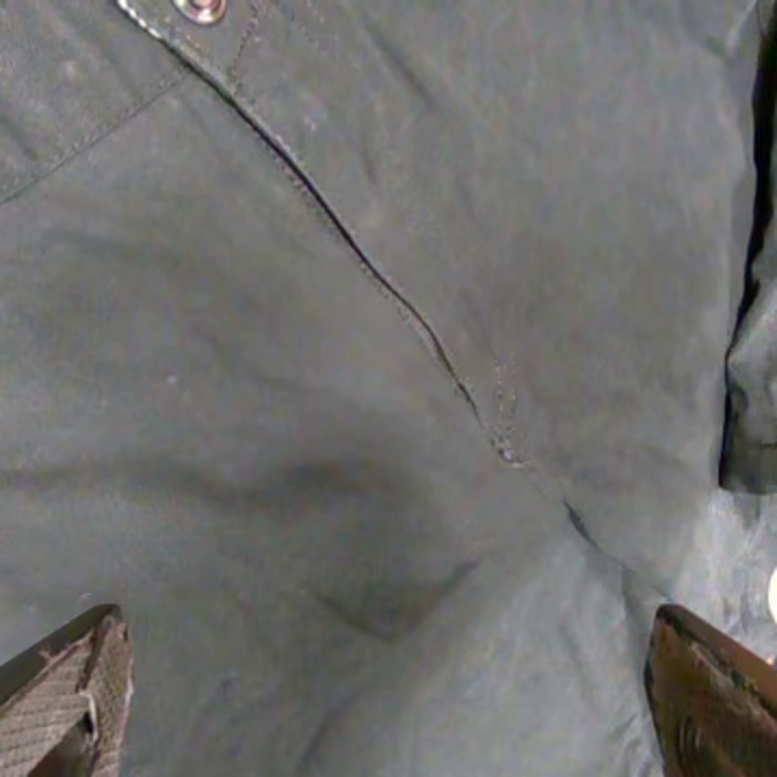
Give the straight-line distance between the black garment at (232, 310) and the tool tip. Tell me briefly.
roughly 5.0 in
